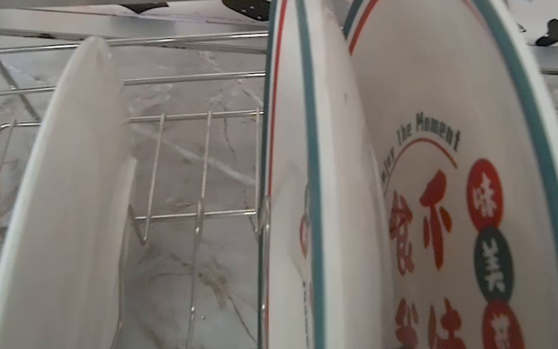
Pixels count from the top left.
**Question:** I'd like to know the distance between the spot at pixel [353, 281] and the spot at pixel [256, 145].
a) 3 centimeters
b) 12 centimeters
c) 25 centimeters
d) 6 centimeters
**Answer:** c

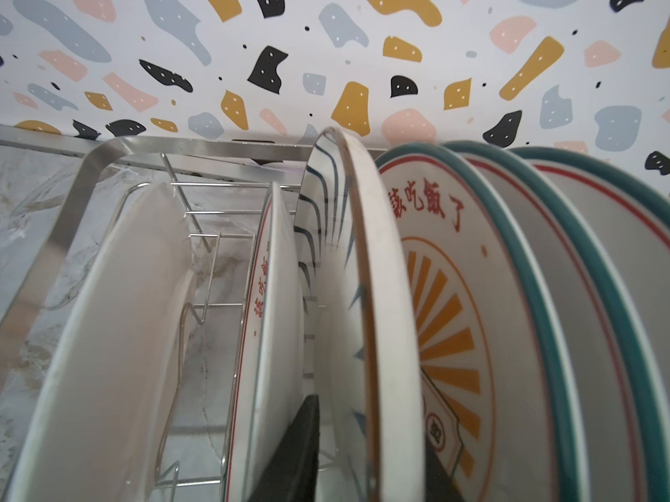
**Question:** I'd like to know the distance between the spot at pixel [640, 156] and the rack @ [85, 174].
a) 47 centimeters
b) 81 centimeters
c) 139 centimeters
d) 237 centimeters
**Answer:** a

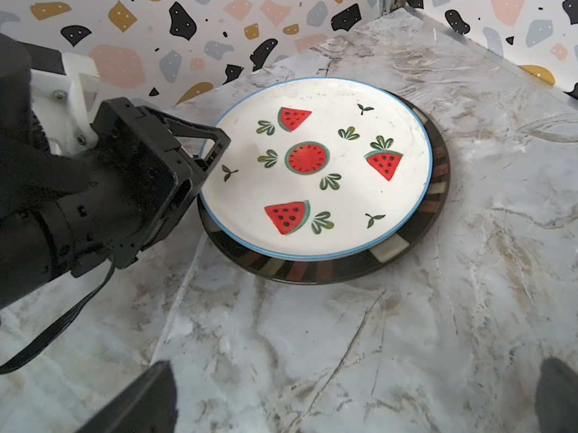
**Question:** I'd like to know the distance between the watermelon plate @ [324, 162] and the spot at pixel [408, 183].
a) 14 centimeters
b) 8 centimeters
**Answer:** b

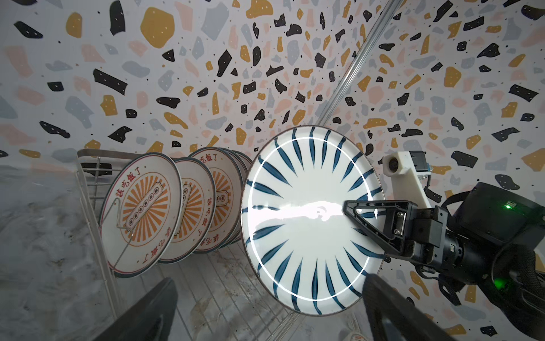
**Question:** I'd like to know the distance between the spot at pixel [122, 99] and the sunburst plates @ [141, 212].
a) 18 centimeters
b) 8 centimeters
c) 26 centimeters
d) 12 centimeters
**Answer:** c

